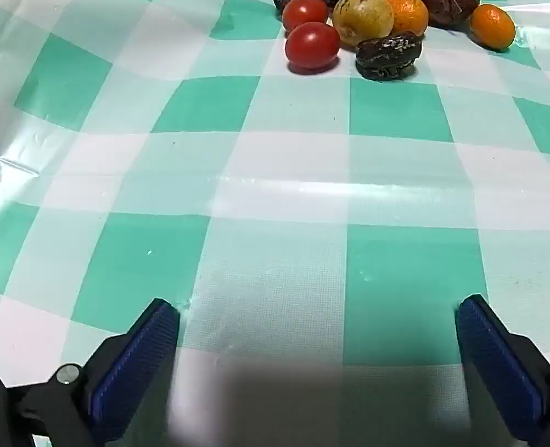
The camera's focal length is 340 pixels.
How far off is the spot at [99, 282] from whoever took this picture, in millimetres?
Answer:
132 millimeters.
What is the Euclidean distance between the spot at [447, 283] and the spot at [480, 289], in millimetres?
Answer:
14 millimeters.
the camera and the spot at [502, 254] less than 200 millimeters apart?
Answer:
Yes.
